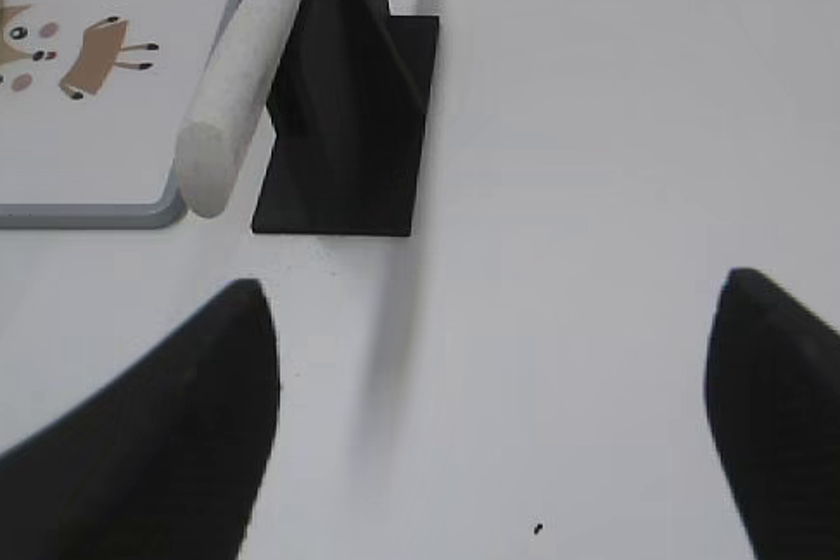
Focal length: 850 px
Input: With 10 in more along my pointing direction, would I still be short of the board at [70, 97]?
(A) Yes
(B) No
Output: A
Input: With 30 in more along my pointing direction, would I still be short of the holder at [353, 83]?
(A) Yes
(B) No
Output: B
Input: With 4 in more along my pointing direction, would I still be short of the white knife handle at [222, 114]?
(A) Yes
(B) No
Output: A
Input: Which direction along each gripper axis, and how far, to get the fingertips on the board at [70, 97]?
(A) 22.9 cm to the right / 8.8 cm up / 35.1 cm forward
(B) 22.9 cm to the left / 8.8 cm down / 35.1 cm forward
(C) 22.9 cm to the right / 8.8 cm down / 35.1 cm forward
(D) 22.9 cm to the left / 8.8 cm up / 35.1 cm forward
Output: B
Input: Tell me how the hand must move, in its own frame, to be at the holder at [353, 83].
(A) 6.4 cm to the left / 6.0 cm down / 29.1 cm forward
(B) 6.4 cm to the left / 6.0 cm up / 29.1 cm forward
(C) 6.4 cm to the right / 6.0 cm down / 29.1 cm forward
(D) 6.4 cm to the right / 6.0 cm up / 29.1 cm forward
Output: A
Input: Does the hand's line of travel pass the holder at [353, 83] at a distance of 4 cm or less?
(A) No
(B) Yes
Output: A
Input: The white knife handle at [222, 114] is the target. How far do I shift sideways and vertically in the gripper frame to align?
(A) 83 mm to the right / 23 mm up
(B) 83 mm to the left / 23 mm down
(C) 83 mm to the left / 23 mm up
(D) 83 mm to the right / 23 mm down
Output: B
